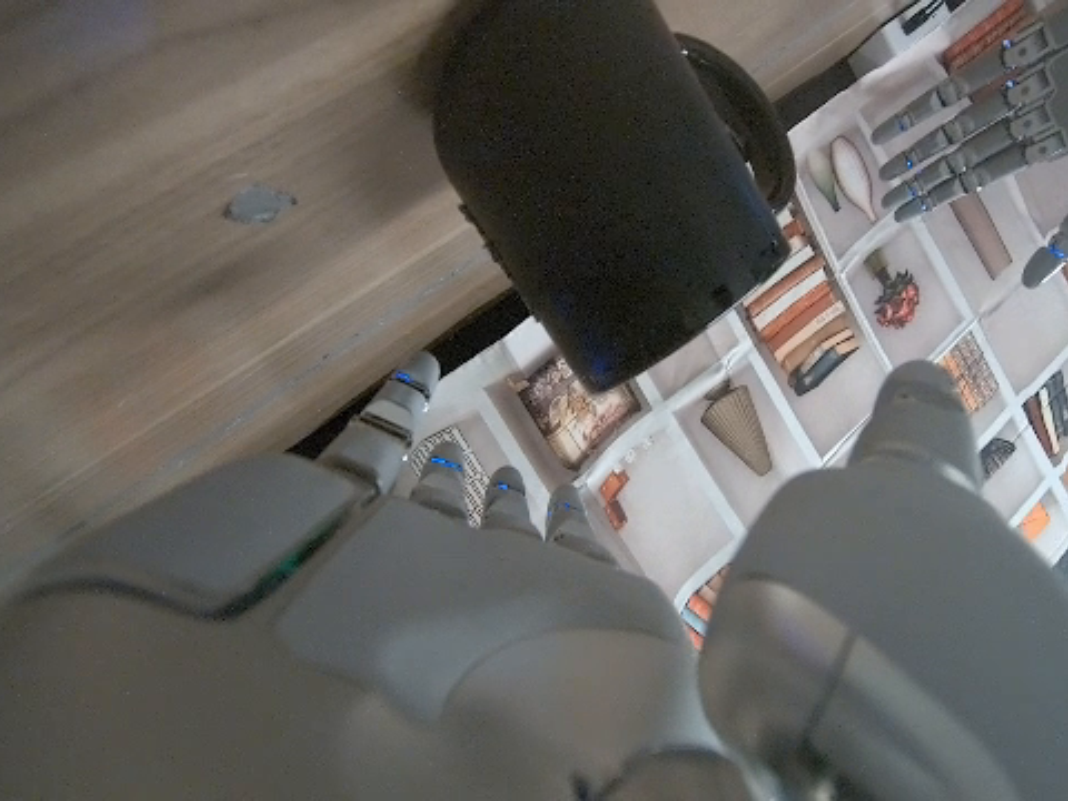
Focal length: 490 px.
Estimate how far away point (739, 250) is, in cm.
15.2
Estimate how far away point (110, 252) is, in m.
0.13
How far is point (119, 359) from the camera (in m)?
0.18
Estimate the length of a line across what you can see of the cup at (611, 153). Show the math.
Actual size ≈ 12.1 cm
Opposite edges: (484, 239), (739, 69)
Apparent size = sqrt((739 - 484)^2 + (239 - 69)^2) = 306 px
